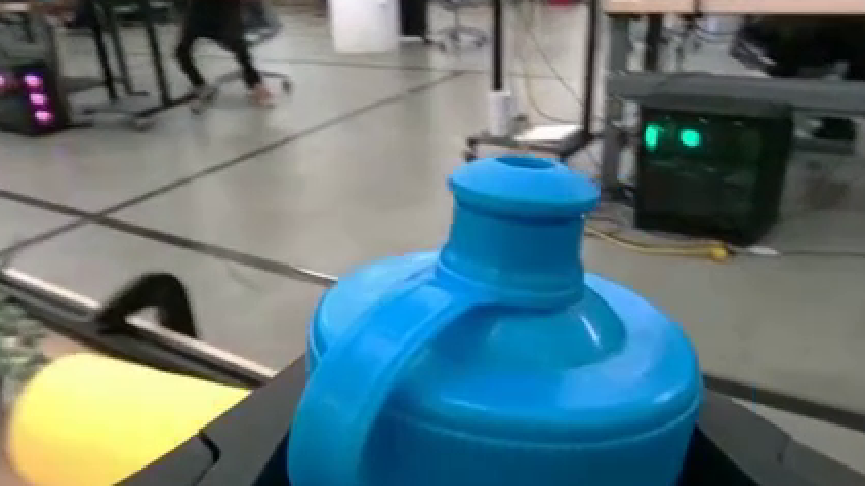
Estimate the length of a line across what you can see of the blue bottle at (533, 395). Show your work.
Actual size ≈ 4.3 cm
Endpoints: (304, 395), (699, 395)
Size in pixels = 699 − 304 = 395 px
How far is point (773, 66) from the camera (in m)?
2.55
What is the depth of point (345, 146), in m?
3.78
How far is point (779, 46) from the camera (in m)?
2.52
